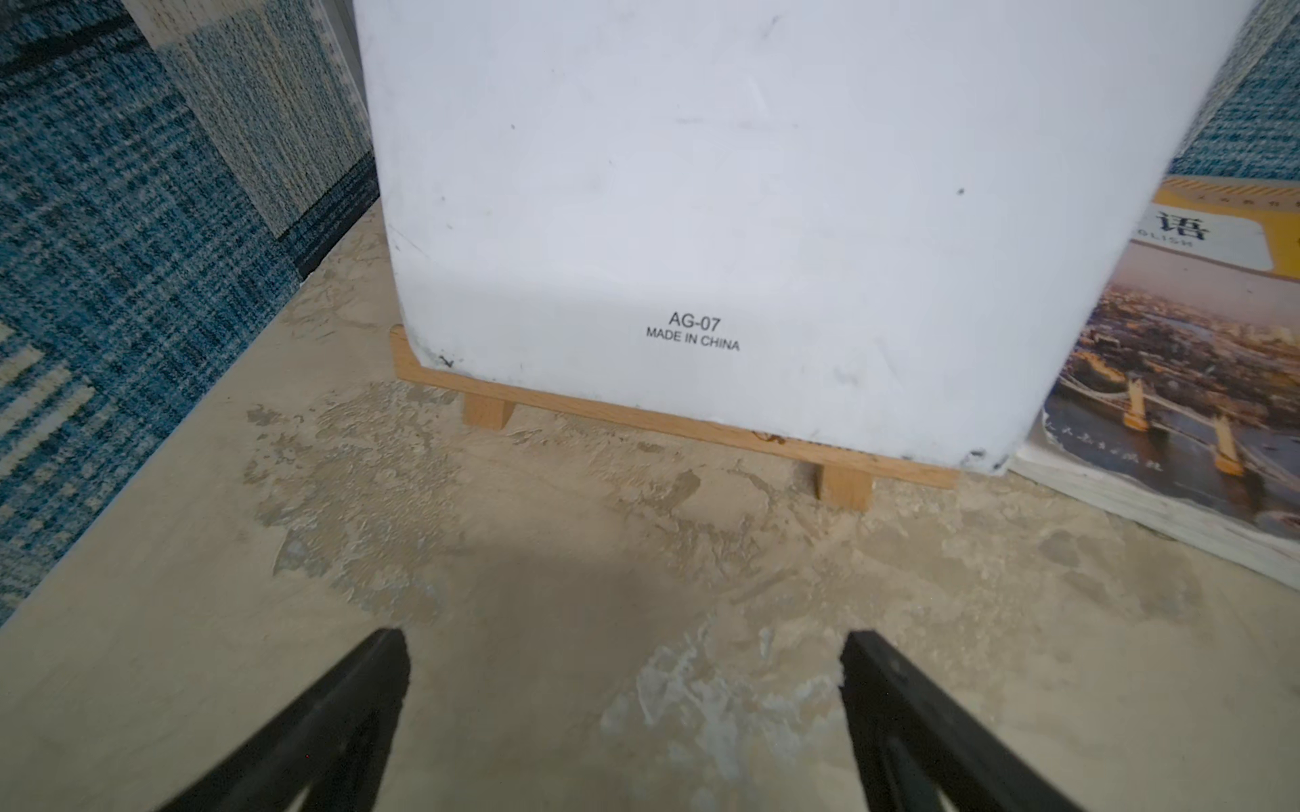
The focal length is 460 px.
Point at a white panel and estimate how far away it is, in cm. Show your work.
Position in the image: (739, 176)
Opposite edges: (387, 240), (1128, 240)
Apparent size = 1128 - 387 = 741 px
Physical size ≈ 17.5 cm
Depth = focal length * physical size / apparent size = 460 * 17.5 / 741 = 10.9 cm
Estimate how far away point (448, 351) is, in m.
0.14
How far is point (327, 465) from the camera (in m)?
0.20
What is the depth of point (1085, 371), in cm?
19.7
